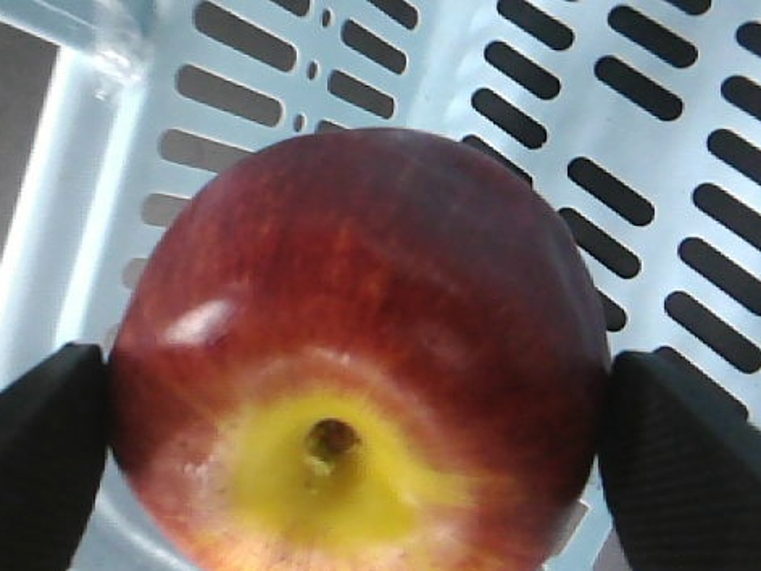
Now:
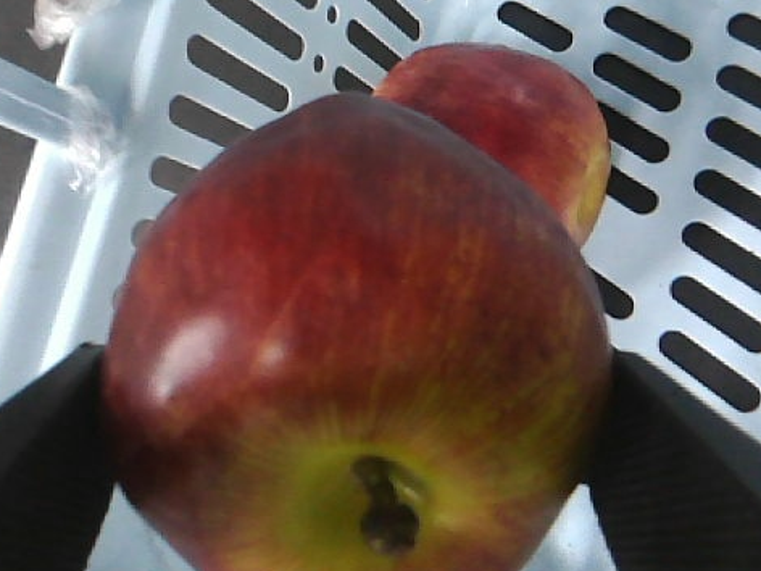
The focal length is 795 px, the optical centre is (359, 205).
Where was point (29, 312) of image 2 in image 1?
[58, 222]
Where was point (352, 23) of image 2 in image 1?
out of view
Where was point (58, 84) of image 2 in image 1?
out of view
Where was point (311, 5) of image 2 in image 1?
out of view
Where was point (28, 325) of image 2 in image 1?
[57, 235]
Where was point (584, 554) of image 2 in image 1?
hidden
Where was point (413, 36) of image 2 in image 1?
out of view
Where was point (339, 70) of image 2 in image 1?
out of view
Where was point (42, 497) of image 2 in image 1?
on the gripper
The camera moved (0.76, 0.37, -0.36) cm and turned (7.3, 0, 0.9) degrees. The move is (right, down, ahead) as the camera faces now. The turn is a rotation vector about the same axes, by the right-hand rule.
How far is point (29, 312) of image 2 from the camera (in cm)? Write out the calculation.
In image 1: (58, 222)
Lens distortion: small
With the camera's turn undone = (58, 222) rotated by (-7.3, 0, -0.9) degrees = (56, 329)
Disparity in x = 56 - 29 = 27 px
Pixels from centre = 56 - 359 = -303 px
Depth = (focal length * move right - pixels from centre * move ahead) / disparity = (795 * 0.76 - (-303) * (-0.36)) / 27 = (604.2 - 109.08) / 27 = 495.12 / 27 = 18.3 cm
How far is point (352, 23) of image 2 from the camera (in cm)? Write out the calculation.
In image 1: out of view, so can't triangulate
Estimated depth ~ 26.1 cm
